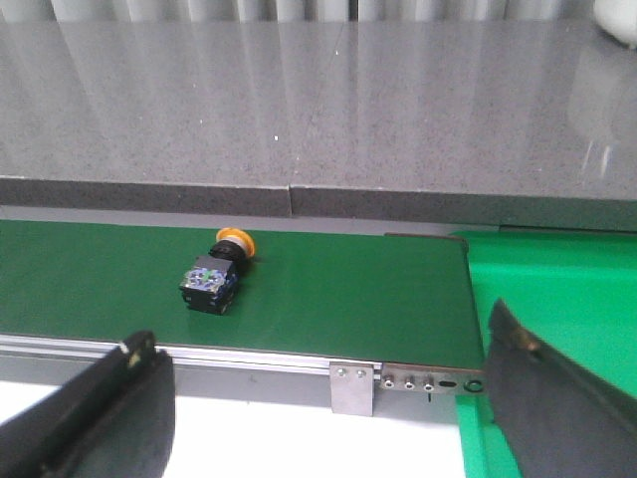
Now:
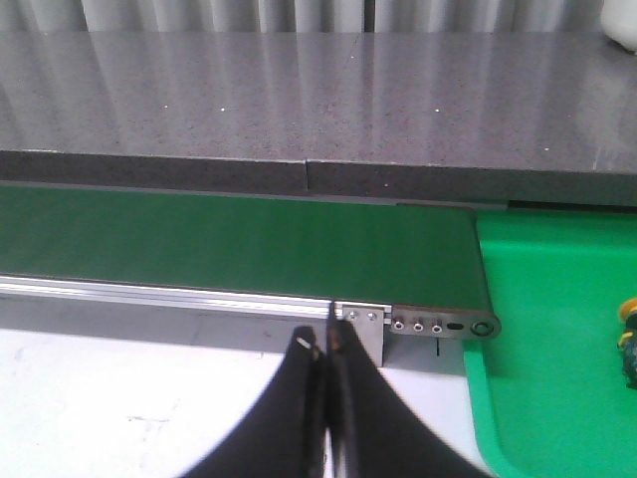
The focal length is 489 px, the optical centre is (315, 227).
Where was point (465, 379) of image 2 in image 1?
[457, 428]
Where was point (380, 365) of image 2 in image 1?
[371, 416]
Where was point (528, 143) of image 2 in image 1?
[520, 163]
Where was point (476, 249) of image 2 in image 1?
[468, 290]
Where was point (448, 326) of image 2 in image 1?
[440, 383]
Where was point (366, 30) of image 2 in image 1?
[351, 18]
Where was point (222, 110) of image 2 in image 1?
[200, 122]
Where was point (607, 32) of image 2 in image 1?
[601, 23]
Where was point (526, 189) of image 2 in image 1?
[518, 215]
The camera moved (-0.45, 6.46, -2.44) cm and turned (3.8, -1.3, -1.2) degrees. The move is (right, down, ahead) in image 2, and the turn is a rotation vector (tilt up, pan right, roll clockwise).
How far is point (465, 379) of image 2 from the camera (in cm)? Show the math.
Match in image 1: (457, 428)
Lens distortion: small
With the camera's turn undone = (457, 428) rotated by (-3.8, 1.3, 1.2) degrees = (469, 472)
Shift in y = 472 - 379 = 93 px
Pixels from centre = 472 - 227 = 245 px
Depth = (focal length × move down - pixels from centre × move ahead) / shift = (489 × 6.46 - 245 × (-2.44)) / 93 = (3158.94 - (-597.8)) / 93 = 3756.74 / 93 = 40.4 cm
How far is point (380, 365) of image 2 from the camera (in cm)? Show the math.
Match in image 1: (371, 416)
Lens distortion: small
With the camera's turn undone = (371, 416) rotated by (-3.8, 1.3, 1.2) degrees = (380, 456)
Shift in y = 456 - 365 = 91 px
Pixels from centre = 456 - 227 = 229 px
Depth = (focal length × move down - pixels from centre × move ahead) / shift = (489 × 6.46 - 229 × (-2.44)) / 91 = (3158.94 - (-558.76)) / 91 = 3717.7 / 91 = 40.9 cm
